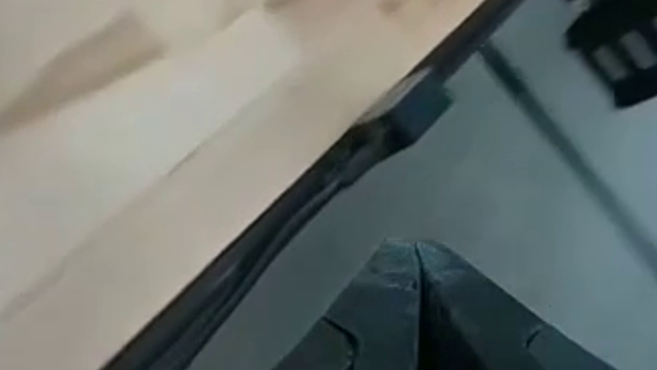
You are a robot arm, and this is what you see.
How far off is the point at (493, 78) from whoever took this picture? Reply in plain English.
Answer: Around 1.63 m.
quick q: the point at (190, 265) farther from cam than the point at (525, 90)? Answer yes or no.
Answer: no
Find the depth of the point at (163, 212). Reply in plain English.
Answer: Close to 0.35 m.
Give me the range from the camera to the point at (401, 222). Reply in plain English.
Answer: Close to 1.43 m.
depth from camera for the point at (615, 175)
Reply in plain English.
Answer: The point at (615, 175) sits about 1.74 m away.
Estimate how far from the lens the point at (525, 192) is. Reply in plain English.
Answer: Its depth is about 1.60 m.
